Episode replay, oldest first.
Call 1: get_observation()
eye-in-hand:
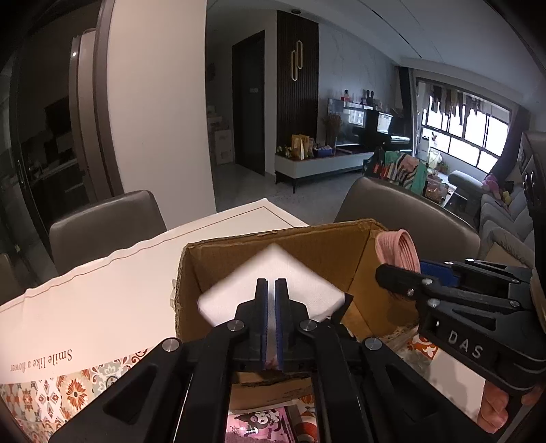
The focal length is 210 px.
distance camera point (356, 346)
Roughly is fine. 7 cm.
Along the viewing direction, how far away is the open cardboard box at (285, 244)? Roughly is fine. 23 cm.
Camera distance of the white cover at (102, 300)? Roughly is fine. 30 cm.
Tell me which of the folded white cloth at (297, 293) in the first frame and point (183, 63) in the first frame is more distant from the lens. Point (183, 63) in the first frame.
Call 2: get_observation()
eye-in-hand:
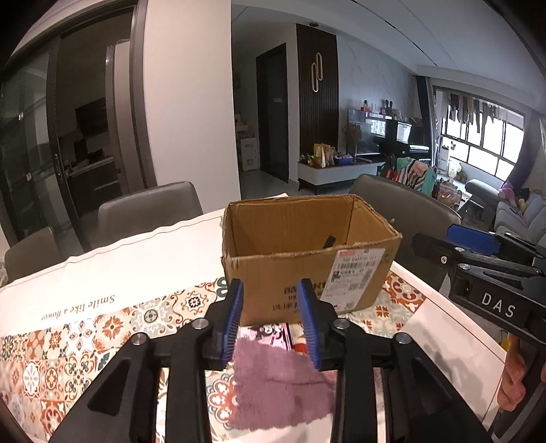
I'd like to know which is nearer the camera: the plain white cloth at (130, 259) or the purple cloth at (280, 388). The purple cloth.
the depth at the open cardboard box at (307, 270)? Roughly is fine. 24 cm.
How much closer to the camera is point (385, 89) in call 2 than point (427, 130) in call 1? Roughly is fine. 98 cm.
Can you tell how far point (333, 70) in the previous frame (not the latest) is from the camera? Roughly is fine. 220 cm.
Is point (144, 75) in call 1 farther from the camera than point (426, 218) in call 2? Yes.
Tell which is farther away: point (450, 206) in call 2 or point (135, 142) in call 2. Point (450, 206) in call 2.
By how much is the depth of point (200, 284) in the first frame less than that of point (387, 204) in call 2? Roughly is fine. 27 cm.
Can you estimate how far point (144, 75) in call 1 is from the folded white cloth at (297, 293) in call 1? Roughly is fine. 130 cm.
